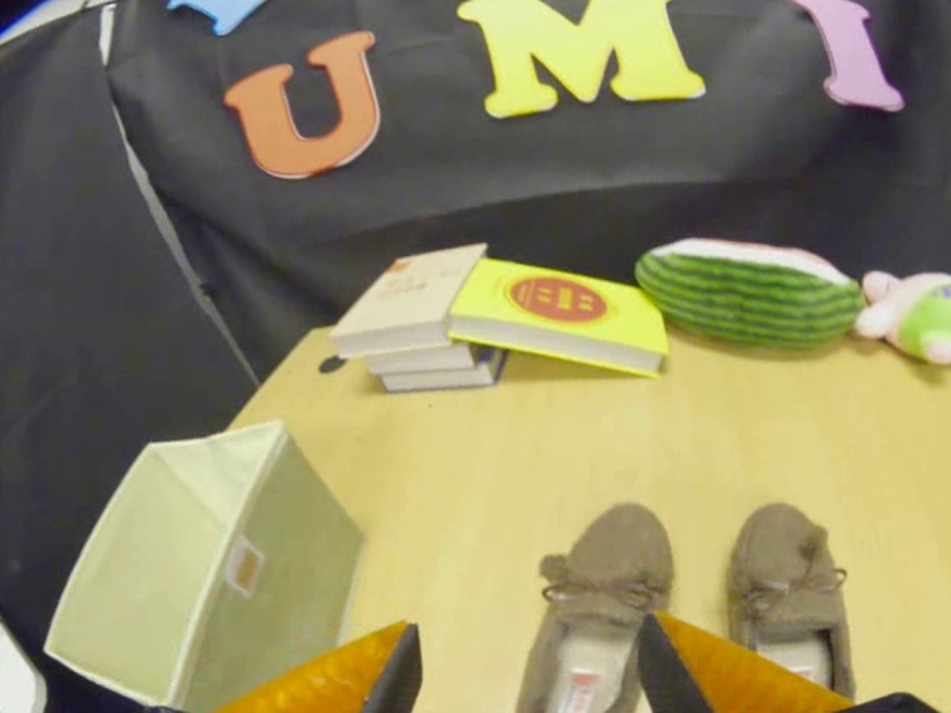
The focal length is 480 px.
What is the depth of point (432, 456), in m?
0.573
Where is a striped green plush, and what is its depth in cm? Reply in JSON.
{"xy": [749, 297], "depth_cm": 52.6}
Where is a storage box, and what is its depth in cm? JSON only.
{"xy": [210, 584], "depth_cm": 25.4}
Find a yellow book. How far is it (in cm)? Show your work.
Location: (542, 312)
Endpoints: (457, 295), (665, 336)
Apparent span = √((665 - 457)² + (336 - 295)²) = 212 px
True span ≈ 27.2 cm
Depth = focal length × true span / apparent span = 480 × 27.2 / 212 = 61.6 cm
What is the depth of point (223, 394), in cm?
102.3
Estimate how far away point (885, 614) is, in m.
0.270
